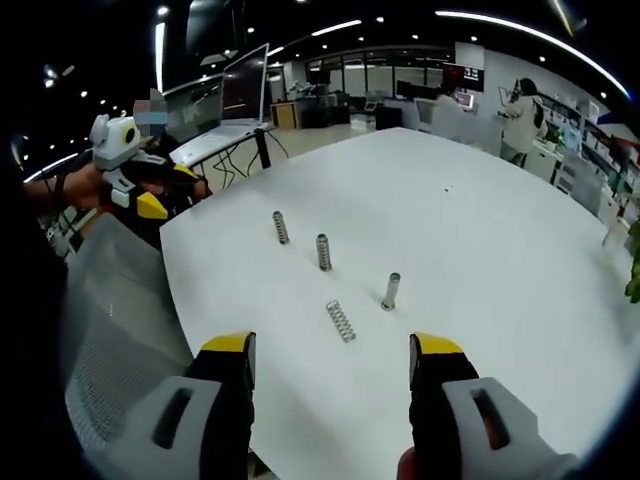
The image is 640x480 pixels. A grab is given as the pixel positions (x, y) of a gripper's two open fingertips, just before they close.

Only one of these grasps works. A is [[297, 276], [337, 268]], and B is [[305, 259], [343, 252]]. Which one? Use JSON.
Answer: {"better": "B", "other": "misses"}

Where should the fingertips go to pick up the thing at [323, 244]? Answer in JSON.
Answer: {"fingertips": [[308, 253], [340, 255]]}

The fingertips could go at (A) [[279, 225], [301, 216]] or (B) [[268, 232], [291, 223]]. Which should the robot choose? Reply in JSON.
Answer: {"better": "B", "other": "finger_hits_object"}

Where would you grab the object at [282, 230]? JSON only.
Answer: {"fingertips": [[264, 231], [298, 226]]}

